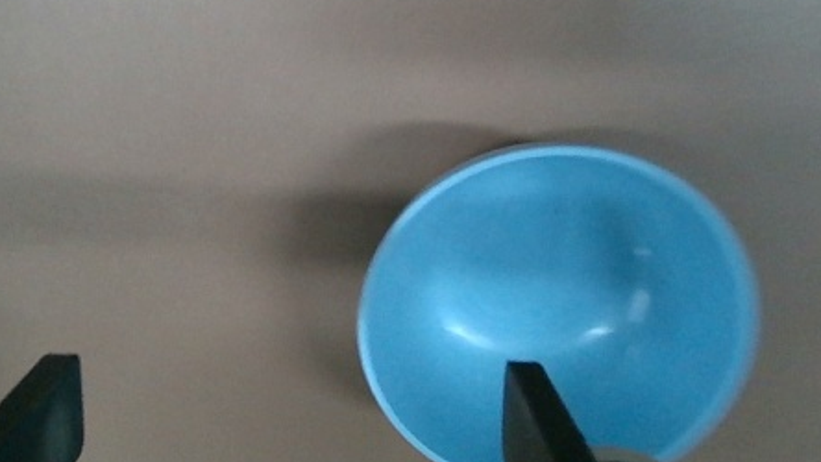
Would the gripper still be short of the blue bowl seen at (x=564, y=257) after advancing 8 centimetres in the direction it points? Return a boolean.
true
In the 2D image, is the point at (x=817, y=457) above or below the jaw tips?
below
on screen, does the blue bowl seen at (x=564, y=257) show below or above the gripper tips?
above
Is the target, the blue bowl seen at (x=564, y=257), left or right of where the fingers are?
right
